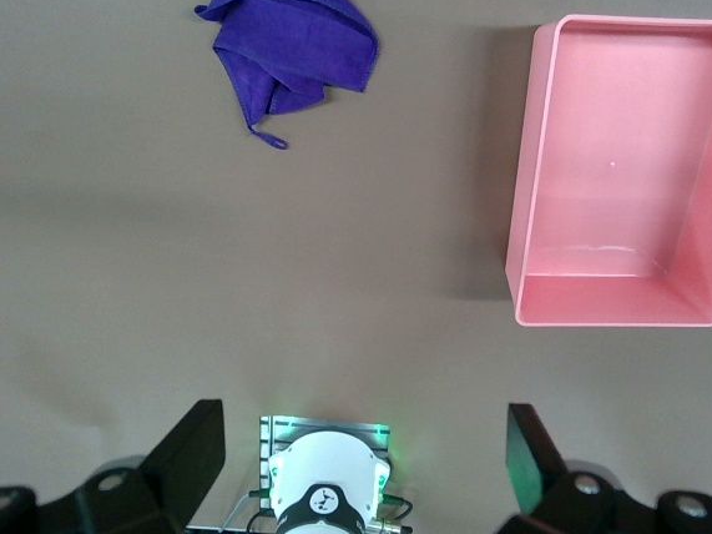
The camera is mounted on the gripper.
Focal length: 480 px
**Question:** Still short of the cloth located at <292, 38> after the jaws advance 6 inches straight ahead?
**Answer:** Yep

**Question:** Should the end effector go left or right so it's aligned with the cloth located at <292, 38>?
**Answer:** left

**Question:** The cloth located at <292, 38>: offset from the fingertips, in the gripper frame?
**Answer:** 3.7 inches left, then 8.6 inches up, then 13.4 inches forward

